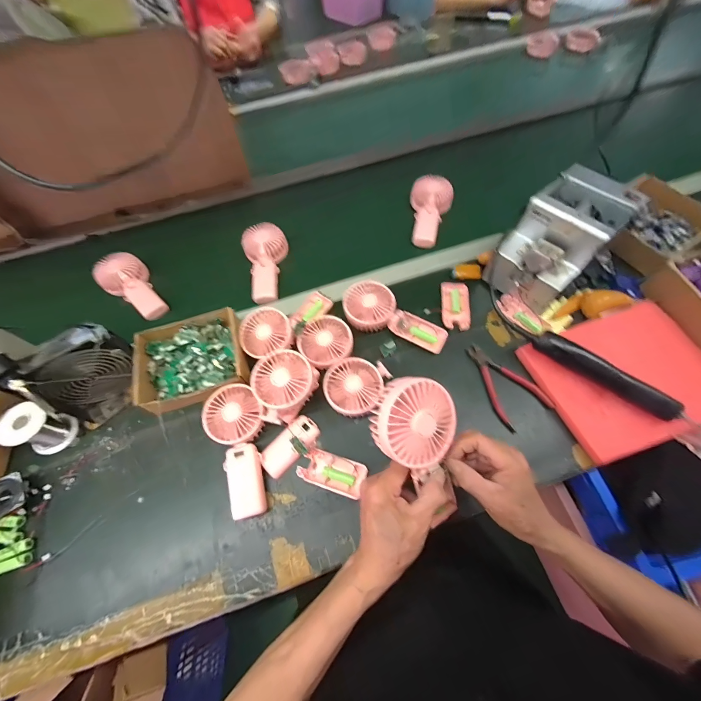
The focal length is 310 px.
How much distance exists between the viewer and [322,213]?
112.1cm

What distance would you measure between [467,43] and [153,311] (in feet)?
4.457

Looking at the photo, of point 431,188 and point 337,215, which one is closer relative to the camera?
point 431,188

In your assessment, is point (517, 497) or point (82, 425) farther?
point (82, 425)

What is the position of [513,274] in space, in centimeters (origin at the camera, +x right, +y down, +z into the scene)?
(27.7, -12.9, 52.2)

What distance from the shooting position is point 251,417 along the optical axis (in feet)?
1.494

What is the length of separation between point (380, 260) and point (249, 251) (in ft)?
2.085

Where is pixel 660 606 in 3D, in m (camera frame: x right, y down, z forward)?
(0.302, 0.249, 0.299)

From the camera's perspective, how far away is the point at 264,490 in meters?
0.433

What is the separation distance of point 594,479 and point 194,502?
27.56 inches

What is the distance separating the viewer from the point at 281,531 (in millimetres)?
421

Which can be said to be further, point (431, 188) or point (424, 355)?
point (431, 188)

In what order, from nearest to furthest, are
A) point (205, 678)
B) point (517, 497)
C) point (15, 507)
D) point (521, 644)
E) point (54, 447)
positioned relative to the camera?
point (517, 497) < point (521, 644) < point (15, 507) < point (54, 447) < point (205, 678)

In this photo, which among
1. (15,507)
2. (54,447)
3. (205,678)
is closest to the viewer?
(15,507)

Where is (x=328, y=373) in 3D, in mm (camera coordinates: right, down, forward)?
(-34, 36, 483)

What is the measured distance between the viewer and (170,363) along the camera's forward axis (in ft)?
1.711

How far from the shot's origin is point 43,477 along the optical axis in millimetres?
461

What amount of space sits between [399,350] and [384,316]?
6.4cm

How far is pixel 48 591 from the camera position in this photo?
40.1 centimetres

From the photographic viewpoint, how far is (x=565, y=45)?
35.18 inches

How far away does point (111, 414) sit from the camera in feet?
1.634

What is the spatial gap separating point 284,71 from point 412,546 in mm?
1210

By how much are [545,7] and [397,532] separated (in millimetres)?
1553
